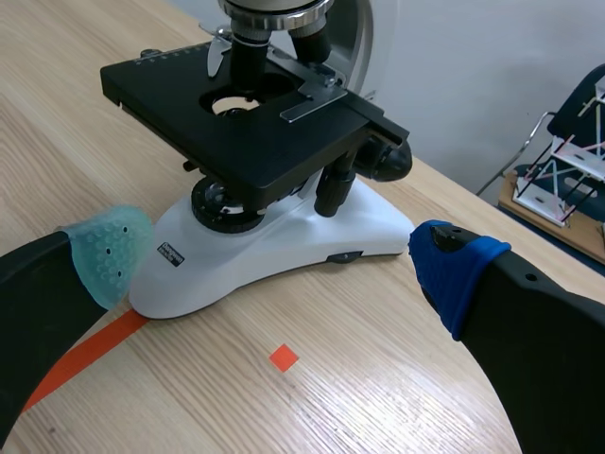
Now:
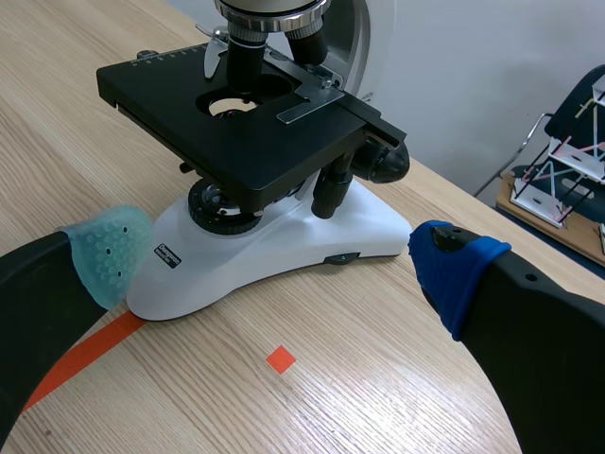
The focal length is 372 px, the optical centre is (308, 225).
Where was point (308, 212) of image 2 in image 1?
[311, 210]
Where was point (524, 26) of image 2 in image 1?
[526, 25]
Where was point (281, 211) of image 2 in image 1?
[284, 209]
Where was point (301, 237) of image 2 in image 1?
[303, 236]
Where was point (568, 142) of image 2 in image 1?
[571, 141]
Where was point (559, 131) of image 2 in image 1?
[562, 130]
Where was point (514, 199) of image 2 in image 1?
[517, 198]
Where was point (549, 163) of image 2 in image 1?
[552, 162]
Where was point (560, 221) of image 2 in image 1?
[562, 220]
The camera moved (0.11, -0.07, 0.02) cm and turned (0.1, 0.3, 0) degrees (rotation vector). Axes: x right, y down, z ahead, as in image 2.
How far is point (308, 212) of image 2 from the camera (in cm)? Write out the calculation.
In image 1: (311, 210)
Lens distortion: small
With the camera's turn undone = (311, 210) rotated by (-0.1, -0.3, 0) degrees = (309, 211)
Parallax in x = 309 - 308 = 1 px, too small to triangulate
Depth ≈ 35.9 cm
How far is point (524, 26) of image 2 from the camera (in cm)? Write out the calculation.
In image 1: (526, 25)
Lens distortion: small
With the camera's turn undone = (526, 25) rotated by (-0.1, -0.3, 0) degrees = (523, 26)
Parallax in x = 523 - 524 = -1 px, too small to triangulate
Depth ≈ 112.7 cm
